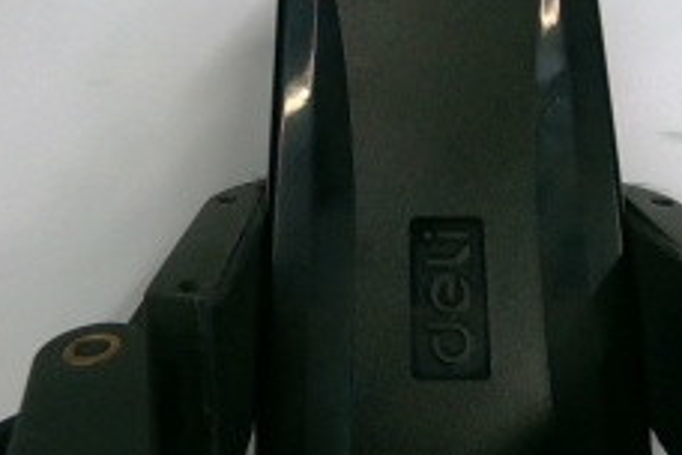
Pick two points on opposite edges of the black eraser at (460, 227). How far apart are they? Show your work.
Real span: about 4.3 cm
Edge pixels: (273, 227), (617, 227)
Apparent span = 617 - 273 = 344 px
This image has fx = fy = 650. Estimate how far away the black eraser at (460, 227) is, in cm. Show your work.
Distance from the camera = focal length * real span / apparent span = 650 * 4.3 / 344 = 8.1 cm
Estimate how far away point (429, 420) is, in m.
0.07
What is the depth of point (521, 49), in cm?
8.8
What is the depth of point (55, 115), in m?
0.14
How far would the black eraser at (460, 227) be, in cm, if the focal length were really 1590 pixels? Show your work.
Distance from the camera = focal length * real span / apparent span = 1590 * 4.3 / 344 = 19.9 cm
